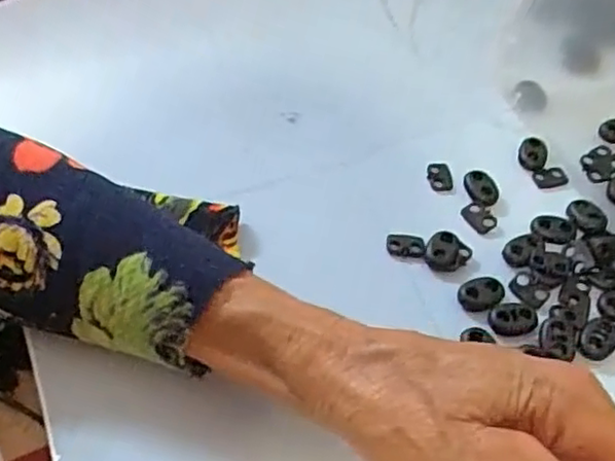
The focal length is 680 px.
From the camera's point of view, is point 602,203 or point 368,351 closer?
point 368,351

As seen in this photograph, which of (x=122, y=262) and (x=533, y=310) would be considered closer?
(x=122, y=262)

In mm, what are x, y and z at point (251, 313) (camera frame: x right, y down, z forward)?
(-20, 29, 237)

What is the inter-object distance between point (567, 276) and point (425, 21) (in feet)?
0.704

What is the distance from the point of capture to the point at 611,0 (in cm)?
42.0

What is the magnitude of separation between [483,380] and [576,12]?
0.308 meters

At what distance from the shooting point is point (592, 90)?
40.6 centimetres

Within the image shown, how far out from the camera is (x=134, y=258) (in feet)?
0.839

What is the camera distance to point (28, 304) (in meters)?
0.273

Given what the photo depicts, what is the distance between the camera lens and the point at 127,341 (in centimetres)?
26.4

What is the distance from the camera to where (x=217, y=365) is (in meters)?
0.248

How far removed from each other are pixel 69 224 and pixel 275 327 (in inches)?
3.71

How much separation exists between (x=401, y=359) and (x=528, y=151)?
0.638 feet

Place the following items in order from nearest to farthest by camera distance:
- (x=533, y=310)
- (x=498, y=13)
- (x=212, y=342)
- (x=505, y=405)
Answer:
(x=505, y=405) → (x=212, y=342) → (x=533, y=310) → (x=498, y=13)

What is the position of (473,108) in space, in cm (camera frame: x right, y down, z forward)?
(9.8, -7.2, 39.9)

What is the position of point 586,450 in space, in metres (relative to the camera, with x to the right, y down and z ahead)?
(0.081, 0.064, 0.198)

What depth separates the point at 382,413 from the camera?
204 millimetres

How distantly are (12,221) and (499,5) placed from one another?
0.339 m

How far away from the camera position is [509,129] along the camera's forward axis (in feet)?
1.259

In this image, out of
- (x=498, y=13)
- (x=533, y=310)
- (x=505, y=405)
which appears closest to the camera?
(x=505, y=405)

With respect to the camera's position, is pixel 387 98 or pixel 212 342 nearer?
pixel 212 342

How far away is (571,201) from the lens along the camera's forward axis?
347 mm

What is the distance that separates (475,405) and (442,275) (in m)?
0.124
